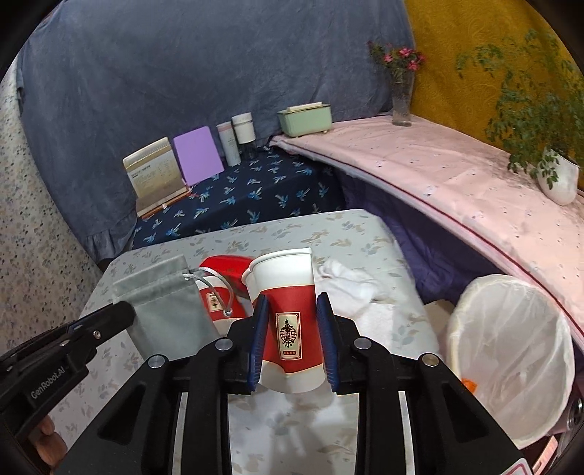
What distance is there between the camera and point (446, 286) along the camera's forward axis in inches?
21.99

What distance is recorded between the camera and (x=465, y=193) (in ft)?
1.158

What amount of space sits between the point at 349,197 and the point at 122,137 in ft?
2.983

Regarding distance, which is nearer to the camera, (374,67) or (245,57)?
(245,57)

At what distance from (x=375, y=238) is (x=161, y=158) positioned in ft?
2.673

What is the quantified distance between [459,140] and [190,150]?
1071mm

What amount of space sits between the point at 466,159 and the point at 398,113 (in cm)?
48.0

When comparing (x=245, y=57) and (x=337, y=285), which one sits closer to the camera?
(x=337, y=285)

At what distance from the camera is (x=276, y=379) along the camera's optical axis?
0.115 m

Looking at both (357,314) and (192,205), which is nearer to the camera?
(357,314)

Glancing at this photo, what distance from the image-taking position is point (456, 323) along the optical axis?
0.649 ft

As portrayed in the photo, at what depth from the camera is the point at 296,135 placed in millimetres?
782

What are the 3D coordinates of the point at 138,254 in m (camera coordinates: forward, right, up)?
(0.462, -0.380, -0.021)

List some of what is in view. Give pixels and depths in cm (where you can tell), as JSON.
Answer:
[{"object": "red box", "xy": [230, 265], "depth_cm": 28.5}, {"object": "red-and-white cup", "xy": [288, 314], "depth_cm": 11.4}, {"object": "bin", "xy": [511, 351]}, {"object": "table", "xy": [347, 227], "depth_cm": 39.1}, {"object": "orange scrap", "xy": [468, 384]}]

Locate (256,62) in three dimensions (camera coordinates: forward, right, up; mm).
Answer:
(672, -148, 729)

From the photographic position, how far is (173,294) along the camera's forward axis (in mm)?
138

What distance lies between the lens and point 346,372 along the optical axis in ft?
0.217

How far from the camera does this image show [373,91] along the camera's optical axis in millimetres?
879
